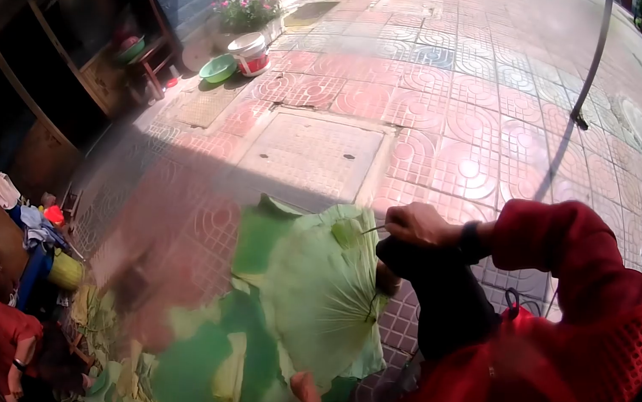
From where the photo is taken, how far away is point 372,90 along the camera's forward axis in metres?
1.446

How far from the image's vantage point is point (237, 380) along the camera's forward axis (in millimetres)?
638

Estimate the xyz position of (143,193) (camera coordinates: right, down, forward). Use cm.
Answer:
(-115.4, -3.0, 141.4)

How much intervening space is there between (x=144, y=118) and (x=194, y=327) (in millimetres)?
1993

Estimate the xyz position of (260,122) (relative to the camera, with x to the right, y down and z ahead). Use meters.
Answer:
(-0.366, -0.478, 1.511)

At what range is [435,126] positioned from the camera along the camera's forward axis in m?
1.233

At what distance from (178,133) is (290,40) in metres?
1.392

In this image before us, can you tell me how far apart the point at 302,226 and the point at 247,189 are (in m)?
0.381

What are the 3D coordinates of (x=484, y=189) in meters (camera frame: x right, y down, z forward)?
(0.754, -0.039, 1.027)

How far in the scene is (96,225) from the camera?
54.10 inches

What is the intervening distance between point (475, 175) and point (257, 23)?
2.113 metres

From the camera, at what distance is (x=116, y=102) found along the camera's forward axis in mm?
1944

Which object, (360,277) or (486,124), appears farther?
(486,124)

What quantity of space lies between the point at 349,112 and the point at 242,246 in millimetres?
901

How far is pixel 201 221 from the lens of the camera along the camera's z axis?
3.955 feet

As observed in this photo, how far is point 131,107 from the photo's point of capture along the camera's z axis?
195.2 centimetres

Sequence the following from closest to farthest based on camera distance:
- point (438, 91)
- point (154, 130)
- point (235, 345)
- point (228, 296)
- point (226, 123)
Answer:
1. point (235, 345)
2. point (228, 296)
3. point (438, 91)
4. point (226, 123)
5. point (154, 130)

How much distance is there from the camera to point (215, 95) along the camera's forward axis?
1.834 meters

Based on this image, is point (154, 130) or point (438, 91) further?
point (154, 130)

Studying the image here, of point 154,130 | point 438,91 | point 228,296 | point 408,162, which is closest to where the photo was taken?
point 228,296

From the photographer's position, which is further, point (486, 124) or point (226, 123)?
point (226, 123)

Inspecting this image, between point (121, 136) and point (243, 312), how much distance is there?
222.9cm

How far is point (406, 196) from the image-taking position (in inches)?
41.59
